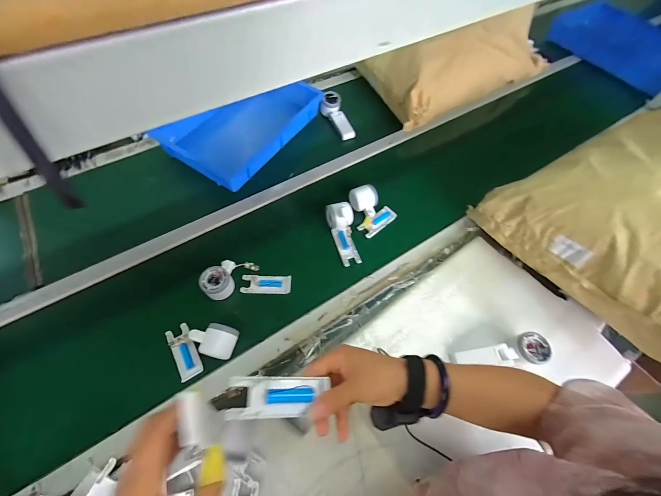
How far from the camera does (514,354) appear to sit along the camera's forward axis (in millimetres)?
523

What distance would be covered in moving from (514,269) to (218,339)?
0.658 m

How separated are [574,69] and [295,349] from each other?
149.9 centimetres

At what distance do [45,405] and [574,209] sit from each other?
1043mm

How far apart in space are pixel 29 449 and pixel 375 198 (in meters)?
0.812

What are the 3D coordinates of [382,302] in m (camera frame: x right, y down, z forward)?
(0.113, 0.118, 0.605)

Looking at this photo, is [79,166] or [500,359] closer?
[500,359]

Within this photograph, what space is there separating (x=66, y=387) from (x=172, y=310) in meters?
0.230

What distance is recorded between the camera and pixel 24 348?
525mm

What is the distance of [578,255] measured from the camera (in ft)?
1.729

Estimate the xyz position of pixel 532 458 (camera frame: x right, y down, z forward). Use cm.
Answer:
(16.6, 17.2, 22.8)

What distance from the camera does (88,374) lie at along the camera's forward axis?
554mm

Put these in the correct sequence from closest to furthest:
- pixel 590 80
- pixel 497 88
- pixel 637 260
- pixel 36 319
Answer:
pixel 637 260 → pixel 36 319 → pixel 497 88 → pixel 590 80

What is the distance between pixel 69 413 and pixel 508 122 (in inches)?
58.73

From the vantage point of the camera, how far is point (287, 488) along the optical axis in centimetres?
45.9

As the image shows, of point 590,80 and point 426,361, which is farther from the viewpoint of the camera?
point 590,80

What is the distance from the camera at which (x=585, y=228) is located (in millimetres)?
524

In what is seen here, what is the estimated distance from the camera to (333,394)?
0.311 meters

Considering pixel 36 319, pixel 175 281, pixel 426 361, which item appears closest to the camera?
pixel 426 361

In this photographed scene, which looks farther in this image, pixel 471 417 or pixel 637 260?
pixel 637 260

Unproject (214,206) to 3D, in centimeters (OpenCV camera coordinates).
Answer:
(-30.2, -10.7, 72.7)

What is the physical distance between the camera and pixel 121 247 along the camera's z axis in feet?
2.145

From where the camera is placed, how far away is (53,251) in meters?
0.620
